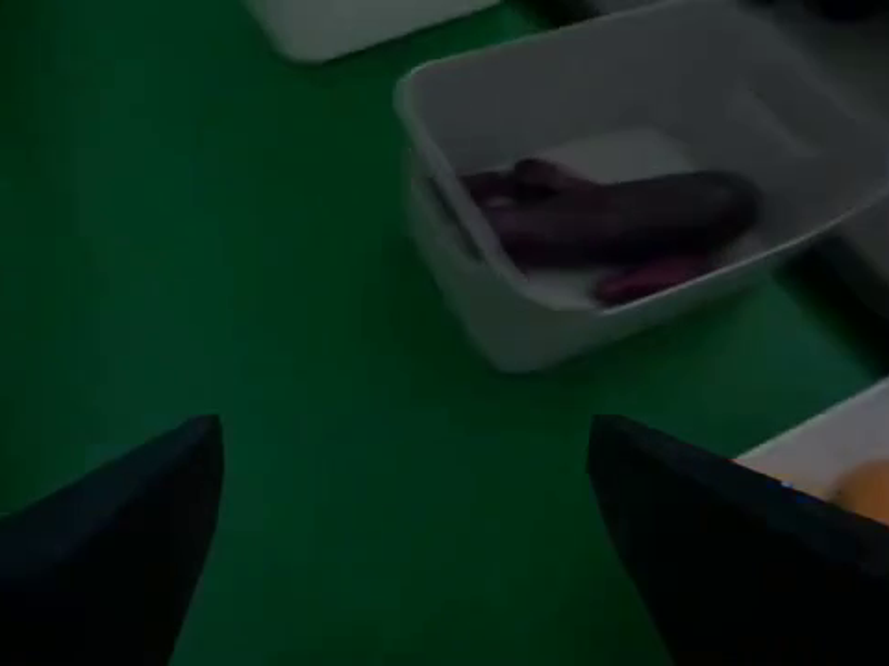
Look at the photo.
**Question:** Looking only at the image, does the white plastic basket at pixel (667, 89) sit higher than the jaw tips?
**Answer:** yes

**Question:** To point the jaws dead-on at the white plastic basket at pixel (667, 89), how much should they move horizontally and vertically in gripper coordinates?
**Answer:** 16.8 cm to the right / 6.8 cm up

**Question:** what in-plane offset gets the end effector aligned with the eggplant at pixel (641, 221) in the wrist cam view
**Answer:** 12.8 cm to the right / 0.6 cm up

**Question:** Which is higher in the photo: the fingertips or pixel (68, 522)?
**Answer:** the fingertips

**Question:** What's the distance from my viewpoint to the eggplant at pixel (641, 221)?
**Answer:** 29.2 cm

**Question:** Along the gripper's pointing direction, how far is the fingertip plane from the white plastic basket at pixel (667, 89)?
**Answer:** 27.6 cm

